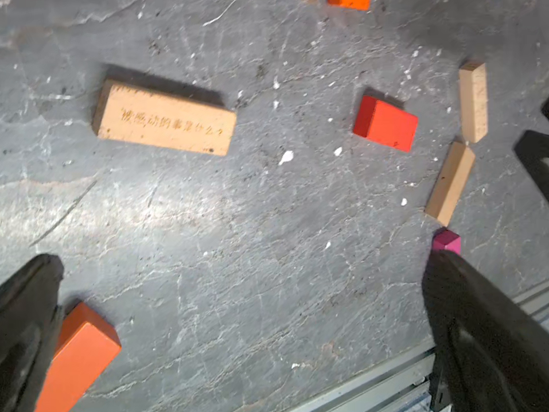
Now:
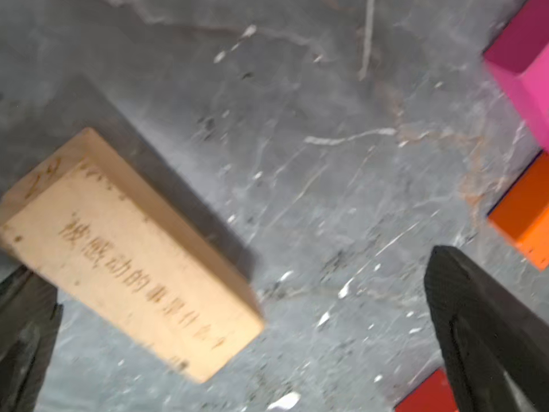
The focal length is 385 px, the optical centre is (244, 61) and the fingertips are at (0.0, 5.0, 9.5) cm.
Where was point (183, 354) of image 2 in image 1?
[207, 145]
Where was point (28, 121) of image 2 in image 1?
[82, 91]
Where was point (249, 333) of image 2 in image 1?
[231, 121]
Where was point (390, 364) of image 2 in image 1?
[331, 108]
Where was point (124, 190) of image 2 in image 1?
[135, 89]
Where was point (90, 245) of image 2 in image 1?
[136, 117]
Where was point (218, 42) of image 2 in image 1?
[136, 9]
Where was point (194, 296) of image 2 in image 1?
[193, 116]
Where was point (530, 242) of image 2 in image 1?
[348, 0]
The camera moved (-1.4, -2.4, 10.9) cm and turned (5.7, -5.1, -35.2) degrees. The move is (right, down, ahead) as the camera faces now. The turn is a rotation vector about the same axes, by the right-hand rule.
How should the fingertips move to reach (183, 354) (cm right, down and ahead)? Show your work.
In image 1: (207, 145)
Lens distortion: small
With the camera's turn undone = (207, 145) rotated by (-5.7, 5.1, 35.2) degrees = (185, 155)
Disparity in y = 155 − 354 = -199 px
Pixels from centre = 155 − 61 = 94 px
Depth = (focal length × move down − pixels from centre × move ahead) ÷ disparity = (385 × (-2.4) − 94 × 10.9) ÷ (-199) = (-924 − 1024.6) ÷ (-199) = -1948.6 ÷ (-199) = 9.8 cm
Right of the camera ≈ -1.6 cm
Down from the camera ≈ 7.0 cm
Offset = (right, down, depth) − fingertips = (-1.6, 7.0, 9.8) − (0.0, 5.0, 9.5) = (-1.6, 2.0, 0.3) cm
Between the fingers? no
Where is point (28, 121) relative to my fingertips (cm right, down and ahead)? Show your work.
In image 1: (82, 91)
Lens distortion: small
With the camera's turn undone = (82, 91) rotated by (-5.7, 5.1, 35.2) degrees = (120, 40)
Disparity in x = 120 − 28 = 92 px
Pixels from centre = 120 − 244 = -124 px
Depth = (focal length × move right − pixels from centre × move ahead) ÷ disparity = (385 × (-1.4) − (-124) × 10.9) ÷ 92 = (-539 − (-1351.6)) ÷ 92 = 812.6 ÷ 92 = 8.8 cm
Right of the camera = (x − centre x) × depth ÷ focal length = (28 − 244) × 8.8 ÷ 385 = -4.9 cm
Down from the camera = (y − centre y) × depth ÷ focal length = (121 − 61) × 8.8 ÷ 385 = 1.4 cm
Offset = (right, down, depth) − fingertips = (-4.9, 1.4, 8.8) − (0.0, 5.0, 9.5) = (-4.9, -3.6, -0.7) cm
Between the fingers? no
